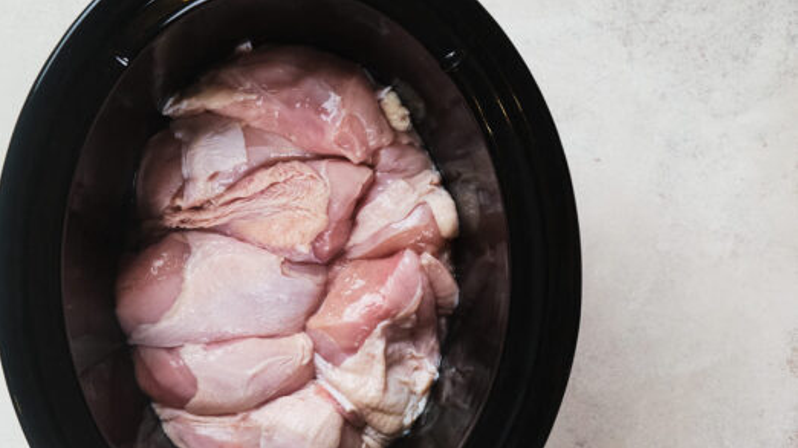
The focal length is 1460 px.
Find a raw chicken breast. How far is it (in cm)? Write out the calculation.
Pixel: (294, 100)
Edges: (168, 100), (387, 121)
Size in pixels = √((387 − 168)² + (121 − 100)²) = 220 px
Physical size ≈ 10.1 cm
Depth = focal length × physical size ÷ size in pixels = 1460 × 10.1 ÷ 220 = 67.0 cm
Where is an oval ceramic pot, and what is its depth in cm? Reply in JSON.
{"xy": [92, 227], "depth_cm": 66.3}
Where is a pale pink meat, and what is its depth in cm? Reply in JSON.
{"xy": [288, 271], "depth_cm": 66.4}
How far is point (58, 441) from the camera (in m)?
0.629
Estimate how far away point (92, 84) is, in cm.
62.5
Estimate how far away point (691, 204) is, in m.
0.787
